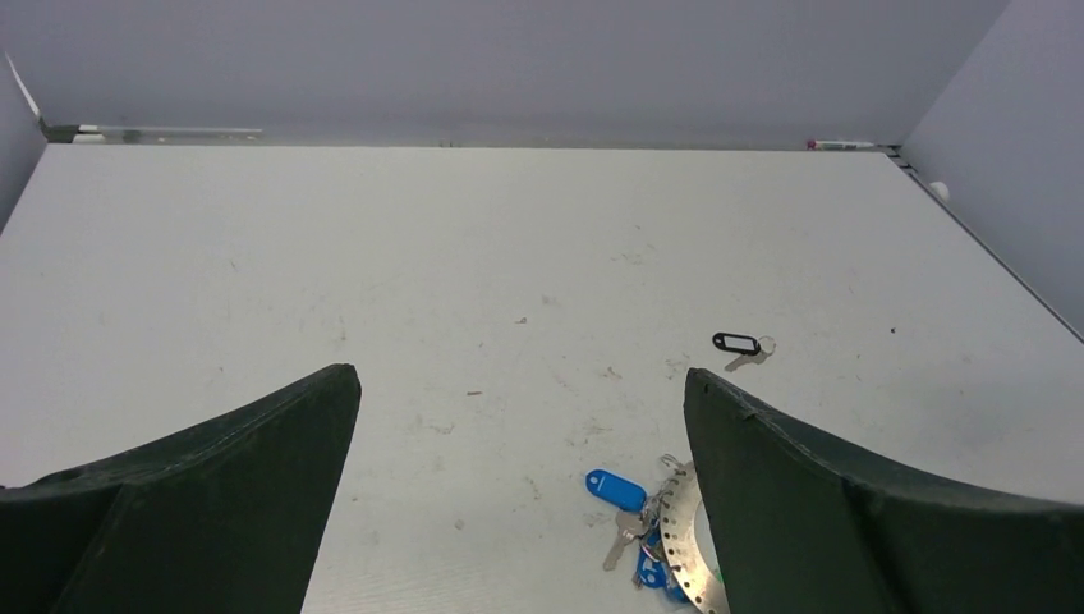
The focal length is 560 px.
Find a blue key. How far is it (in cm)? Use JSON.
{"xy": [619, 491], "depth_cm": 42.3}
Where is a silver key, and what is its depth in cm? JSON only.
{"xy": [630, 523], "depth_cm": 41.2}
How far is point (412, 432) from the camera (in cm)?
43.3
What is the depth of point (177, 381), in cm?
42.9
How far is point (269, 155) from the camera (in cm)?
62.3
